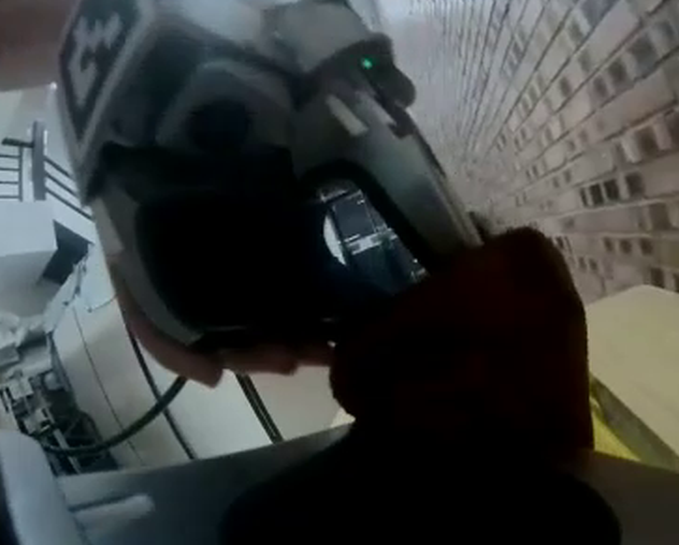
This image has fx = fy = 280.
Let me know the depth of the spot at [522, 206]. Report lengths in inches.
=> Around 36.8 inches.
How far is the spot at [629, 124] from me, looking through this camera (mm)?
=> Around 262 millimeters.
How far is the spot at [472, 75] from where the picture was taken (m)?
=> Around 0.943 meters.
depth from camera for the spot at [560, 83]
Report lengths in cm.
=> Around 40.8 centimeters.
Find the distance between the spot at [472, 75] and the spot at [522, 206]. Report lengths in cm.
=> Around 59.4 centimeters.
